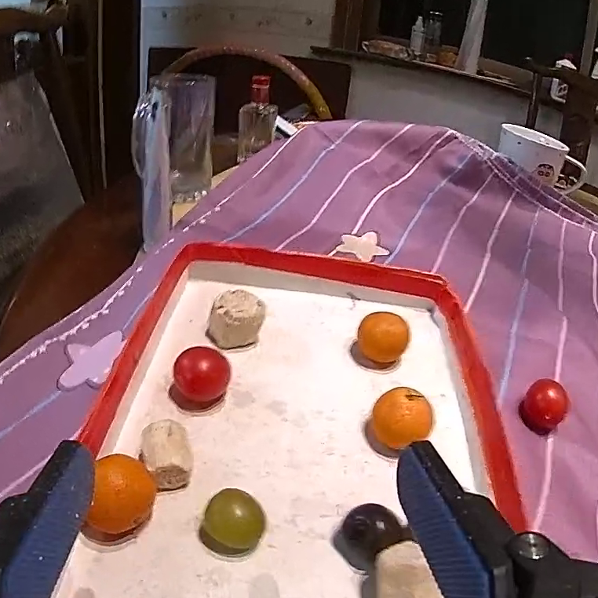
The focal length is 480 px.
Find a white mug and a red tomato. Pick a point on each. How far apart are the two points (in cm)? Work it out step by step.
White mug: pixel (535, 152), depth ≈ 52.3 cm
Red tomato: pixel (201, 372), depth ≈ 25.6 cm
Offset in the image plane ≈ 47.1 cm
Depth offset = 52.3 - 25.6 = 26.7 cm
Total distance = √(offset in the image plane² + depth offset²) = √(47.1² + 26.7²) = 54.1 cm
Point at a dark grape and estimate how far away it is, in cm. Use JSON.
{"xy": [366, 529], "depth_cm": 18.5}
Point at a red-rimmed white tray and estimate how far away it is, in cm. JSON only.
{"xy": [475, 360], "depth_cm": 27.2}
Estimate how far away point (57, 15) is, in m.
0.66
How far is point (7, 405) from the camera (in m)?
0.29
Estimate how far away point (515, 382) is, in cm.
29.2
